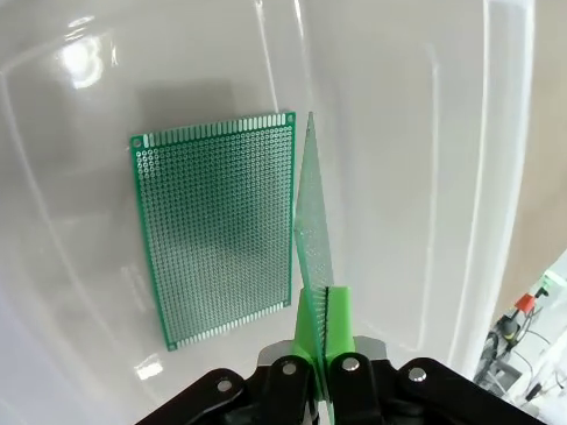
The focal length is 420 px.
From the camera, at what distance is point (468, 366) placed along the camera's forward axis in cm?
21.9

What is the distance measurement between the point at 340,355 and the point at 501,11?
0.121m

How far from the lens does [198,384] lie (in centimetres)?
9.7

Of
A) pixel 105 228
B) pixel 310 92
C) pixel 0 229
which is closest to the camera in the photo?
pixel 0 229

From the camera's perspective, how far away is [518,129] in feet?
0.440

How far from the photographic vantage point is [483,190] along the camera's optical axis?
0.520ft

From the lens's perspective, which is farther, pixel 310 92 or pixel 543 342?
pixel 543 342

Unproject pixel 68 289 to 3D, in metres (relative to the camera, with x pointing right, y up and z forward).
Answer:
(-0.099, -0.036, 0.175)

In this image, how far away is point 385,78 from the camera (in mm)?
184

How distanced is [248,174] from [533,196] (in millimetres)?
364

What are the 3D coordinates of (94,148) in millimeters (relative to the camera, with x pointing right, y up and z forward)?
(-76, 25, 158)

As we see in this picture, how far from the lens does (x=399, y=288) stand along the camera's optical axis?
239 millimetres

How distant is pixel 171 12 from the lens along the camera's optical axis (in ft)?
0.494

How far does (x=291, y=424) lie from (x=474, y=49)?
0.134 meters

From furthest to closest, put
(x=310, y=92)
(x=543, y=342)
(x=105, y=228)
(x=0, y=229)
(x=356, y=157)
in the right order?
(x=543, y=342), (x=356, y=157), (x=310, y=92), (x=105, y=228), (x=0, y=229)

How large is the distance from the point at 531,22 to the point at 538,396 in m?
1.458

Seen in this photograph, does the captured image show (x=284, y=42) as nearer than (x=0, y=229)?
No

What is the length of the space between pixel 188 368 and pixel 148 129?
0.469 ft

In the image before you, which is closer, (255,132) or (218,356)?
(255,132)

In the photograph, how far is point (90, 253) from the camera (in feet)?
0.571

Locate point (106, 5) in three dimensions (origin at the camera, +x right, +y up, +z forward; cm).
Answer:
(-6.8, 7.7, 13.6)

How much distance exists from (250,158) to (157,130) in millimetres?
48

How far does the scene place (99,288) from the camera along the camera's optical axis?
18.3cm
